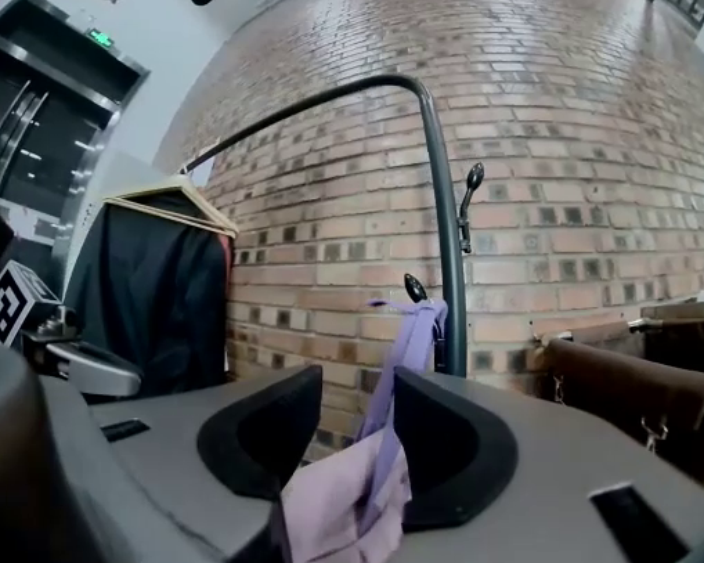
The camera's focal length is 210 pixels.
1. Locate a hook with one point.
(x=411, y=287)
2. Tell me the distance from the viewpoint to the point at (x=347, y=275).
20.8 in
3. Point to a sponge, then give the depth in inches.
no sponge visible
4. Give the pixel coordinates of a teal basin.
not in frame
